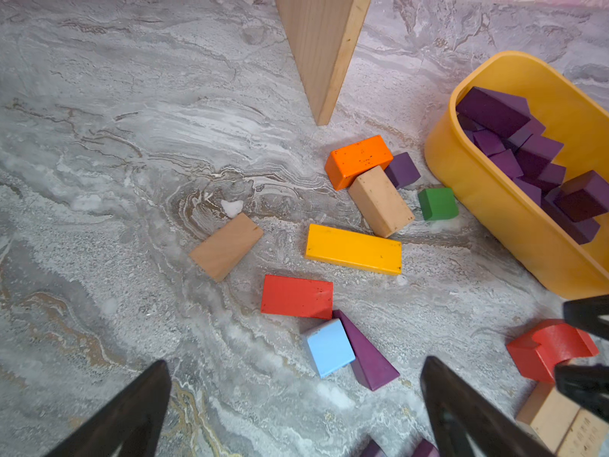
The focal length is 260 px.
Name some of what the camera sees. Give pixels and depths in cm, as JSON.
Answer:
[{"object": "cube", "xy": [403, 170], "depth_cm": 27.6}]

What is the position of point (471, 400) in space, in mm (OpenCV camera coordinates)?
(46, 45, 73)

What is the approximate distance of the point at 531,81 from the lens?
29.6cm

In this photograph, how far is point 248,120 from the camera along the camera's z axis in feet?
0.919

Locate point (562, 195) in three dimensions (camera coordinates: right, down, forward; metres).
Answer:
(0.276, -0.034, 0.282)

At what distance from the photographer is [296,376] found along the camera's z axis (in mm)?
213

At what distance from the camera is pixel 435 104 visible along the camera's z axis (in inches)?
13.06

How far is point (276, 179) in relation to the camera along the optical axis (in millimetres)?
264

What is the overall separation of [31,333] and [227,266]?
0.508 feet

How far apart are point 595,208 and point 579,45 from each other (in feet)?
1.100

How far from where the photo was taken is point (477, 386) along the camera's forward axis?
234 mm

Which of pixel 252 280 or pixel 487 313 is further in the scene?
pixel 487 313

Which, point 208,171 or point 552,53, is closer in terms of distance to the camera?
point 208,171

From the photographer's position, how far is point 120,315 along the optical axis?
205 mm

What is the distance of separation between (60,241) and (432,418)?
11.28 inches

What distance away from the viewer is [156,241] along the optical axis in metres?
0.227

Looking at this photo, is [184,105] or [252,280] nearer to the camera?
[252,280]

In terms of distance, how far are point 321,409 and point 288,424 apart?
0.028m
